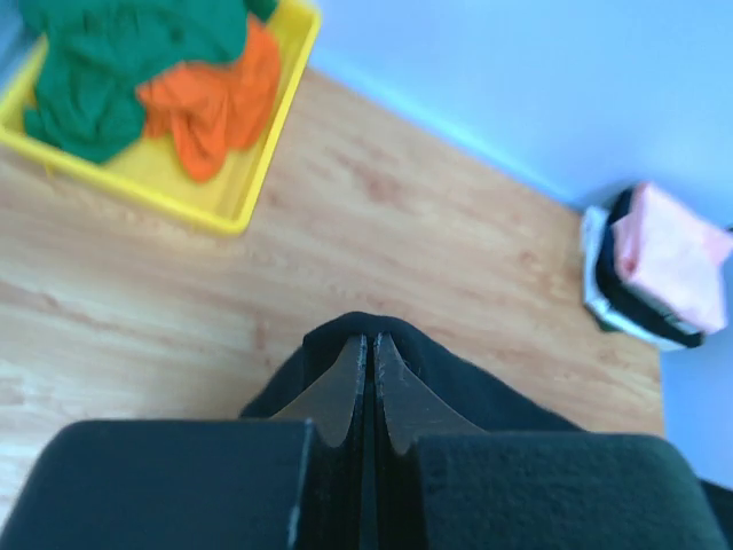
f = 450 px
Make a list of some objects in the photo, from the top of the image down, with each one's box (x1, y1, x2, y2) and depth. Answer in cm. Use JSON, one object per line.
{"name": "yellow plastic bin", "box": [0, 0, 321, 235], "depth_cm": 51.2}
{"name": "green cloth", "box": [21, 0, 247, 163], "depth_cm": 45.2}
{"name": "orange cloth", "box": [136, 15, 281, 182], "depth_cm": 52.2}
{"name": "pink folded cloth", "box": [613, 182, 733, 333], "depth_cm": 75.5}

